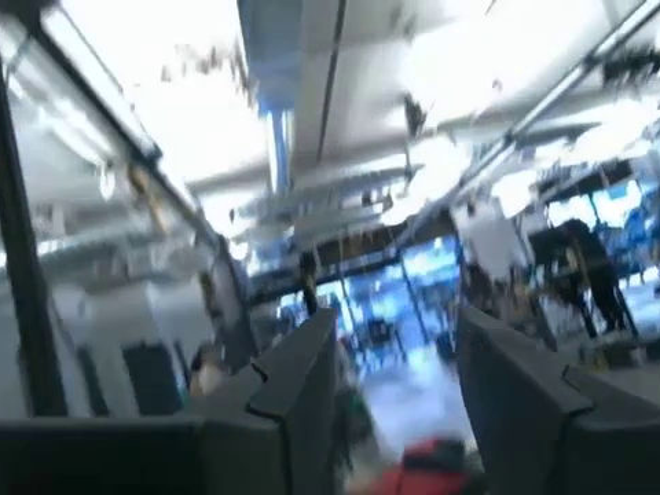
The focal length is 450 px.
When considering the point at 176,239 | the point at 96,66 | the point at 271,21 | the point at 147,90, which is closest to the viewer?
the point at 271,21

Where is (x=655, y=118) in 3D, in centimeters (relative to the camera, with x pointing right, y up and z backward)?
(335.0, 132.6, -438.0)

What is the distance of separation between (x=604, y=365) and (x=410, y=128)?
2845mm

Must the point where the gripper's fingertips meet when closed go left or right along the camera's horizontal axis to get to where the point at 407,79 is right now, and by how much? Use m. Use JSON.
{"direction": "right", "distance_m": 0.590}

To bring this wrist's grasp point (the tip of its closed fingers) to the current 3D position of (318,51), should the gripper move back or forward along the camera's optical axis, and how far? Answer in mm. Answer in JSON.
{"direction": "forward", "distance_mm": 2823}

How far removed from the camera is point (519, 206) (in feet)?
16.349

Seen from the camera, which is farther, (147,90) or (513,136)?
(513,136)

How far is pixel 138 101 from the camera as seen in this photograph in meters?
2.941

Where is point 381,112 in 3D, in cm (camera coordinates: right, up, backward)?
(44.5, 115.8, -380.5)

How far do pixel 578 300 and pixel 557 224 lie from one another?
2.626ft

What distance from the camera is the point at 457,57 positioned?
130.78 inches

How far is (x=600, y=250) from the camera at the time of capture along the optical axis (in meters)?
4.337

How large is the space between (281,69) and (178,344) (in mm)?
2951

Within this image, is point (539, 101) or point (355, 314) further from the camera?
point (355, 314)

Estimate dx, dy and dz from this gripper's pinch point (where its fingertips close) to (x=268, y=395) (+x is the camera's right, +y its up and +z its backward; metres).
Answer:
(-0.026, -0.002, 0.043)

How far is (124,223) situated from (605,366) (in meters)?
4.626

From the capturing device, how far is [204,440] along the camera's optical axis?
3.6 cm

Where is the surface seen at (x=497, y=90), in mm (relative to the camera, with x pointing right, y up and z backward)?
(1492, 1405, -3899)

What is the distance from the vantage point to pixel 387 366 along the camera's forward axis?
4.831 m

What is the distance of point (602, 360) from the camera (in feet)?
13.128

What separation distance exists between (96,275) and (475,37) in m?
4.002

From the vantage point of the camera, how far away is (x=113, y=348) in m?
4.314

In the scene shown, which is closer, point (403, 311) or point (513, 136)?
point (513, 136)

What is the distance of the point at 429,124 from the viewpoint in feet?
13.781

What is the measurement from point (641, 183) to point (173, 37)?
15.244 feet

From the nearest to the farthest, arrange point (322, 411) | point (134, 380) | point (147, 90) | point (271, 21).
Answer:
point (322, 411) < point (271, 21) < point (147, 90) < point (134, 380)

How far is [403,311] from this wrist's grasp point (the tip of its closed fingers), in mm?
4941
